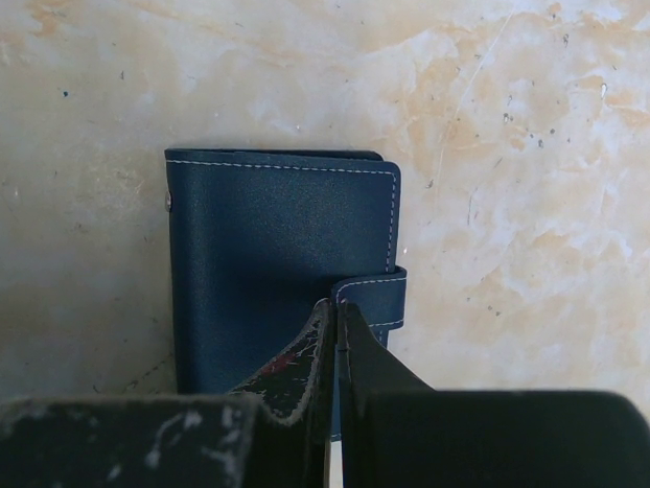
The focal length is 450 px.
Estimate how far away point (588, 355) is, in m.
0.228
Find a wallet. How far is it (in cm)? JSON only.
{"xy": [284, 214], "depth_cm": 14.7}
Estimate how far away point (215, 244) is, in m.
0.143
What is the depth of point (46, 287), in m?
0.140
